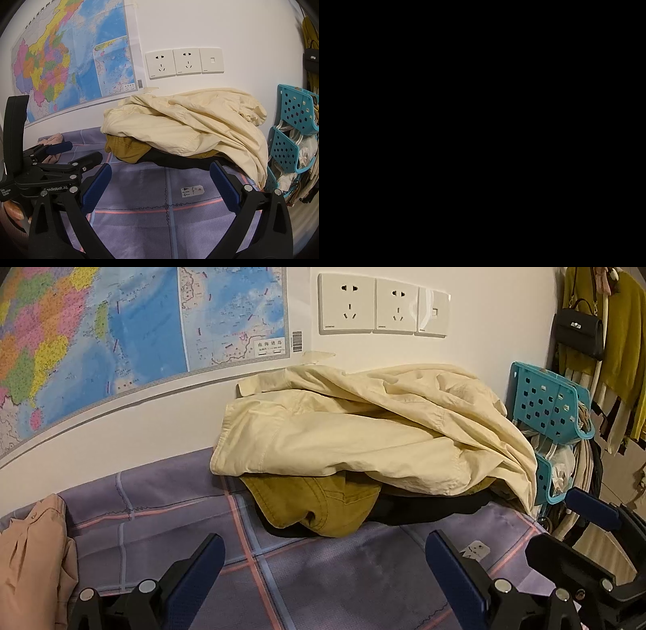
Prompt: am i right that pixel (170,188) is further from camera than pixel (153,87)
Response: No

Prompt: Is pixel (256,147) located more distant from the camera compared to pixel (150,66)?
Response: No

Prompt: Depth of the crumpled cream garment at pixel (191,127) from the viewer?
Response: Looks like 0.264 m.

